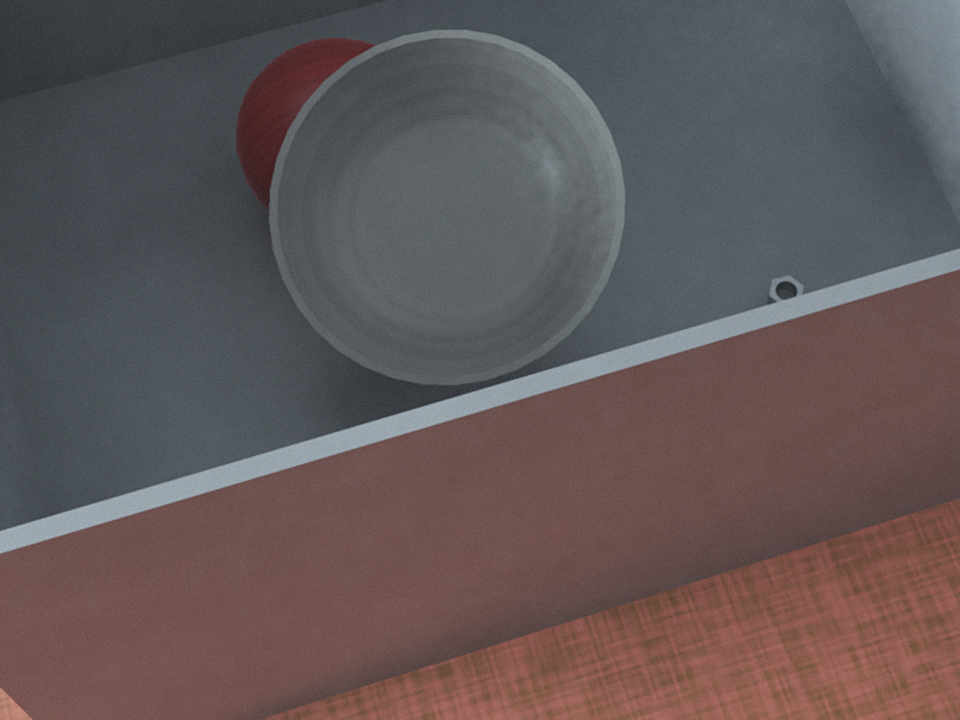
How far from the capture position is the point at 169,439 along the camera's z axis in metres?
0.663

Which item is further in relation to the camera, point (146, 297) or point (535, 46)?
point (535, 46)

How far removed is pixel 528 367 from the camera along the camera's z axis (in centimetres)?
67.6

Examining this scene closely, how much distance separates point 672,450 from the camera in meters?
0.503

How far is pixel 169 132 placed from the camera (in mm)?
725

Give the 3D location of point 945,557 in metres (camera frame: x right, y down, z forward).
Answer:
(0.177, 0.075, 0.645)

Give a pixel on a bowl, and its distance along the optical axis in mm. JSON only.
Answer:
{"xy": [447, 207], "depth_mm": 638}

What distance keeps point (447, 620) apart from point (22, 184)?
27.7 cm

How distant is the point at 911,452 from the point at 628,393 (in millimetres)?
170

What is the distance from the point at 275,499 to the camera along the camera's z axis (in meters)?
0.440

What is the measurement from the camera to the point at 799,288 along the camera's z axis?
0.684 m

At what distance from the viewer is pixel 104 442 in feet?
2.175

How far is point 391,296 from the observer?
0.636 metres

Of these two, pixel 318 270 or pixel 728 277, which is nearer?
pixel 318 270

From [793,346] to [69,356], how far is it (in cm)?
33.2

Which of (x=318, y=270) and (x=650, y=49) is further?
(x=650, y=49)

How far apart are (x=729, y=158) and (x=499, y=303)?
5.76 inches

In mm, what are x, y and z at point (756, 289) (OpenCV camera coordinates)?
(113, -29, 691)
